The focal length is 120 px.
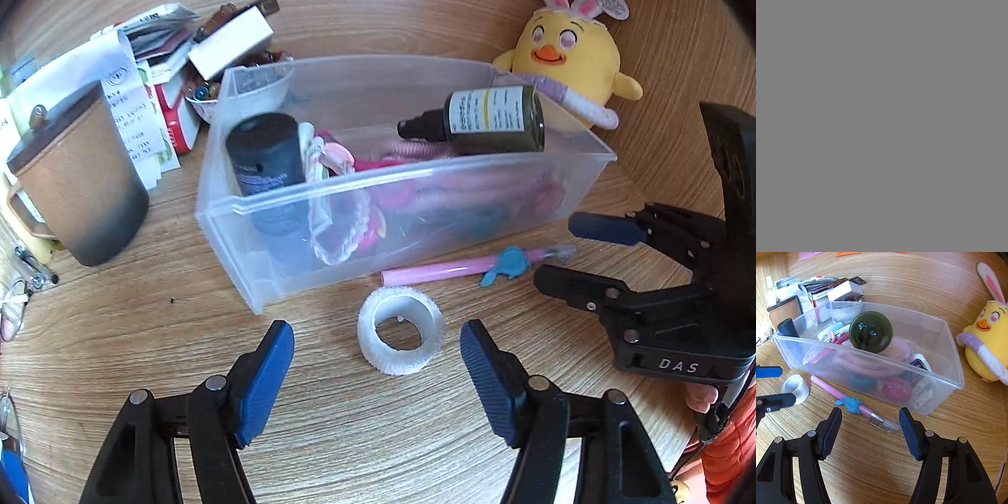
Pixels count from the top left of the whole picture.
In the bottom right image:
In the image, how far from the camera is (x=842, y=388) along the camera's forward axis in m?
0.164

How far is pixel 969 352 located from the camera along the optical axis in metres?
0.188

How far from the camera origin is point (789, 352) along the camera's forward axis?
0.472 ft

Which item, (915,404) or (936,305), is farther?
(936,305)

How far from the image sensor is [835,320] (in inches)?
10.22

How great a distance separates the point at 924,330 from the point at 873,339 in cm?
15.3

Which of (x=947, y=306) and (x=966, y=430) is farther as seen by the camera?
(x=947, y=306)

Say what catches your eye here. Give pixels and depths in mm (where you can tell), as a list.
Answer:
- white tape roll (796, 386)
- yellow bunny-eared plush (994, 352)
- blue charm (851, 402): 139 mm
- clear plastic bin (952, 376)
- dark green bottle (871, 332): 102 mm

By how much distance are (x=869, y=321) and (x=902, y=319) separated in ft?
0.457

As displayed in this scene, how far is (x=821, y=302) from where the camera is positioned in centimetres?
25.5

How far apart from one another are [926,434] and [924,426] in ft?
0.233

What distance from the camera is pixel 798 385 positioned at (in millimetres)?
140

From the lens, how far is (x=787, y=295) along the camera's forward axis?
0.195m

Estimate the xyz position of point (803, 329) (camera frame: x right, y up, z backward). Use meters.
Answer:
(-0.147, 0.095, -0.180)

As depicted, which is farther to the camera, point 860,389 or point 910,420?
point 860,389

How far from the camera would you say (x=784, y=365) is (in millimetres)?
185

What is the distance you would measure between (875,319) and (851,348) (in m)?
0.035

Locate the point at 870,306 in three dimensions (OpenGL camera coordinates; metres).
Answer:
(-0.019, 0.143, -0.208)
